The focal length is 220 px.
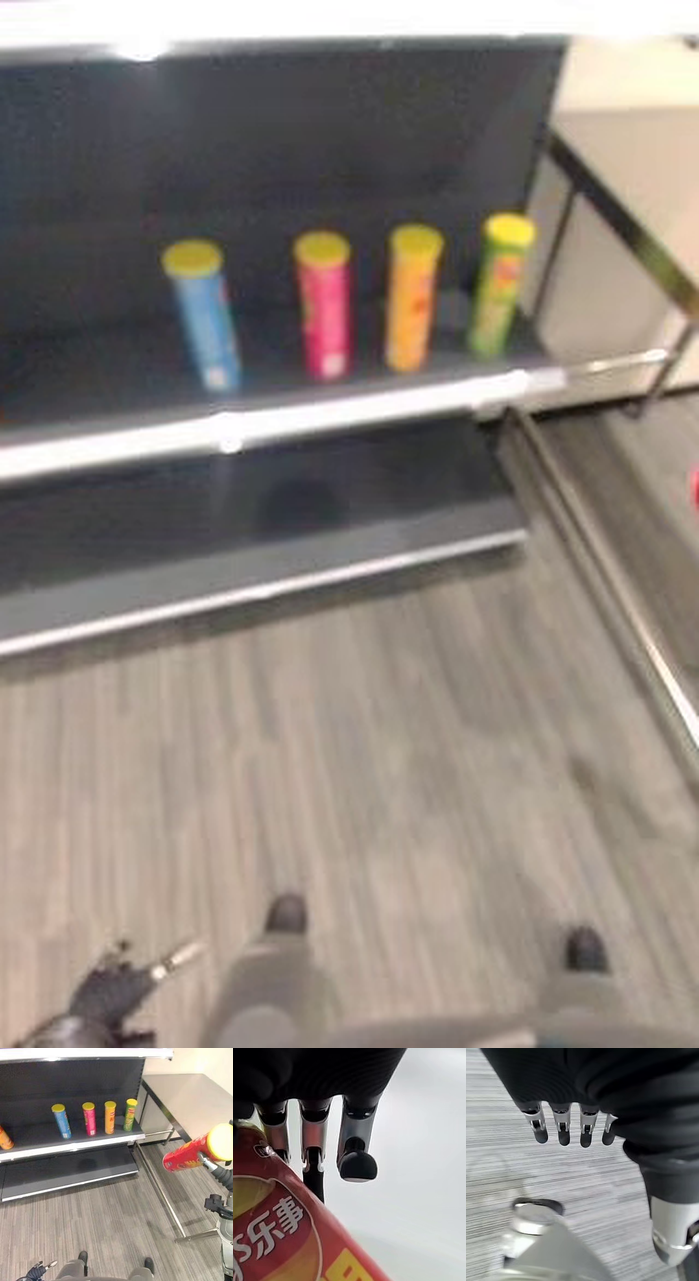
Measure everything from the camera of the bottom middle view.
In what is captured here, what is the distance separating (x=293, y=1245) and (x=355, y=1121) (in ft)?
0.237

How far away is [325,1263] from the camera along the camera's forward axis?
82 mm

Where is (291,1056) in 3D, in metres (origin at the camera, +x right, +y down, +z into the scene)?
(-0.016, -0.029, 0.063)

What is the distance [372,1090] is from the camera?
0.094 metres

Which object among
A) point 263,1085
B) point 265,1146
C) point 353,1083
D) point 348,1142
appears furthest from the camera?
point 348,1142

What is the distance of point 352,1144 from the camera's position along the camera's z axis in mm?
136

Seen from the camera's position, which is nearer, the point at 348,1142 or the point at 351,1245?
the point at 351,1245

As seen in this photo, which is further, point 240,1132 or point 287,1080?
point 240,1132

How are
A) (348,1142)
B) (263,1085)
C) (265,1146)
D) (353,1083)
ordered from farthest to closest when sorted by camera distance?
(348,1142)
(265,1146)
(353,1083)
(263,1085)

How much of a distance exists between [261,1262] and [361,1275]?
4.0cm

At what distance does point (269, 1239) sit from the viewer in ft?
0.248

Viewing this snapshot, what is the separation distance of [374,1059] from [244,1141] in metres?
0.064

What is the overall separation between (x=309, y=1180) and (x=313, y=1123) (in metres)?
0.040

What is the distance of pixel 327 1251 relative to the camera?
0.084m

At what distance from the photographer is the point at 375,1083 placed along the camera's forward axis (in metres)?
0.088

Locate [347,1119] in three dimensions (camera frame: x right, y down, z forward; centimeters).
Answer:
(-0.1, -2.3, 12.4)

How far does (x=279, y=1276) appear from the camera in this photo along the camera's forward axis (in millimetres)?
74

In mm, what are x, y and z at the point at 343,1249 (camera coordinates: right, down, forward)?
(-2, 34, 89)

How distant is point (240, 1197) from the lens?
0.271 feet

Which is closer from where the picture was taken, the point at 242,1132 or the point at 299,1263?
the point at 299,1263

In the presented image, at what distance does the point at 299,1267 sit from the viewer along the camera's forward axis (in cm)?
7.8

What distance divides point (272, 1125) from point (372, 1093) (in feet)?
0.207

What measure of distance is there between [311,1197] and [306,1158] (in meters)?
0.066
